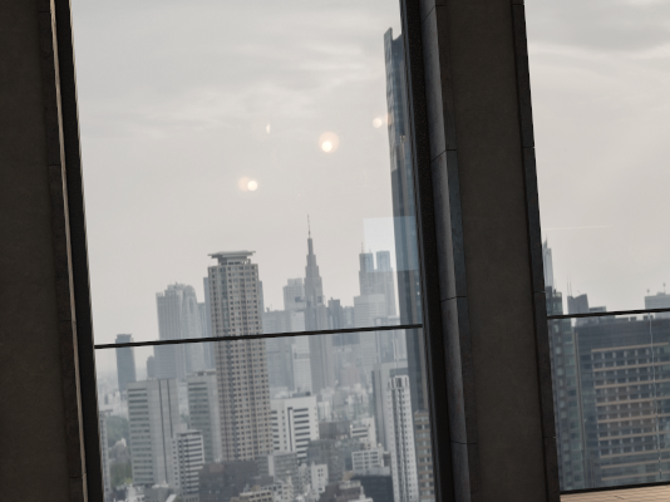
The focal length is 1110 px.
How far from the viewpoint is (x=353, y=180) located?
189 inches

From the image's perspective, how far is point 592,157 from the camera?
500 cm

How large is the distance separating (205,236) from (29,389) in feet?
3.19

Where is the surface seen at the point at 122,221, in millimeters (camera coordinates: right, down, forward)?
(-883, -119, 4634)

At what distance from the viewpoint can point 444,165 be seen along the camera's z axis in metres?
4.60

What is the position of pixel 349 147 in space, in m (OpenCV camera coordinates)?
(0.06, -0.44, 4.82)

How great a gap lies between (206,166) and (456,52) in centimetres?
114

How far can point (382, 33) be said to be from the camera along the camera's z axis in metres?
4.91

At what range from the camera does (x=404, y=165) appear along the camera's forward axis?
486cm

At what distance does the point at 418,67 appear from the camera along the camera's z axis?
16.0ft

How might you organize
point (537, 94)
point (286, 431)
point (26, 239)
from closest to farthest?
point (26, 239) < point (286, 431) < point (537, 94)

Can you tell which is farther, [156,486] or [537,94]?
[537,94]

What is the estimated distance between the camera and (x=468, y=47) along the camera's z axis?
15.3ft

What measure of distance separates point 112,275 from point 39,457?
0.82m

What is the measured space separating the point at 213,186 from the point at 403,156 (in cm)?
83

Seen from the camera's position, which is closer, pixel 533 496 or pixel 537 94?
pixel 533 496

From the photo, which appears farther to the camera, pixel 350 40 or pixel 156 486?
pixel 350 40

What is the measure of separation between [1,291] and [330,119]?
1.56m

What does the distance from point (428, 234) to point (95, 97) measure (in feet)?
4.94

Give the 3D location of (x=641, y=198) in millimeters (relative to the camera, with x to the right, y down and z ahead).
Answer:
(1378, -231, 5016)

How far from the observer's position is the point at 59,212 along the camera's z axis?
169 inches

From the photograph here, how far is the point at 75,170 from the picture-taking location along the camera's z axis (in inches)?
181

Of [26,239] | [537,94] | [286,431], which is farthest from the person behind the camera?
[537,94]
